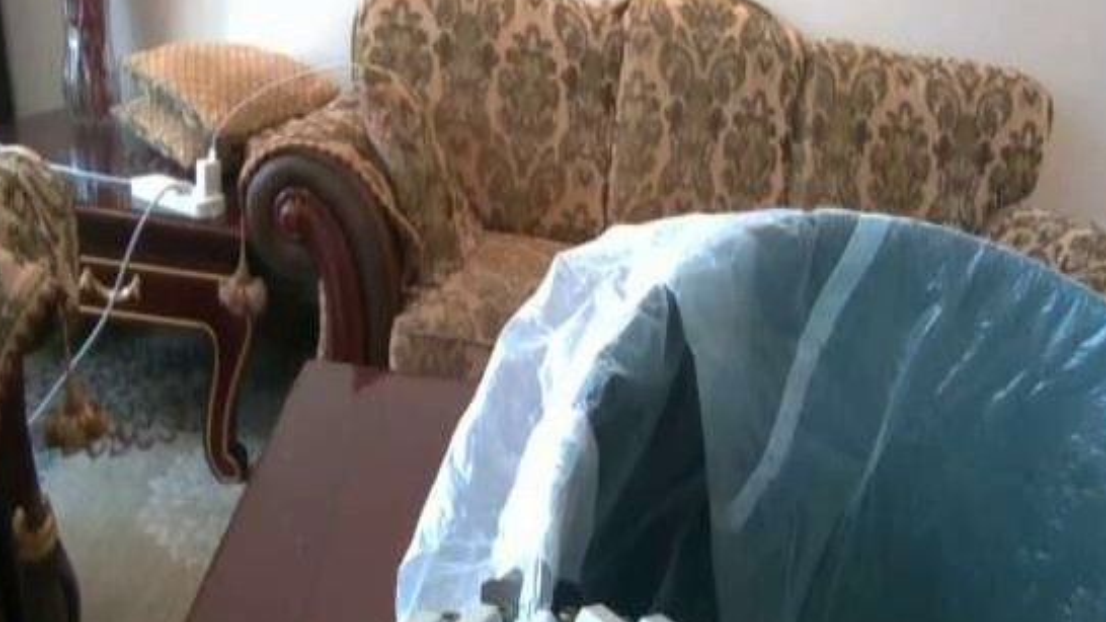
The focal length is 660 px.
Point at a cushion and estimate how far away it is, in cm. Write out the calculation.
Position in the image: (712, 75)
Opposite edges: (616, 94), (791, 109)
Size in pixels = √((791 - 616)² + (109 - 94)²) = 176 px
True size ≈ 51.7 cm
Depth = focal length · true size / size in pixels = 660 · 51.7 / 176 = 193.9 cm
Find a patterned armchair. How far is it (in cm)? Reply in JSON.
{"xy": [513, 122], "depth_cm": 187.2}
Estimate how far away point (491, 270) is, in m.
1.569
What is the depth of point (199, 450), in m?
1.644
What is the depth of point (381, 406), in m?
0.928
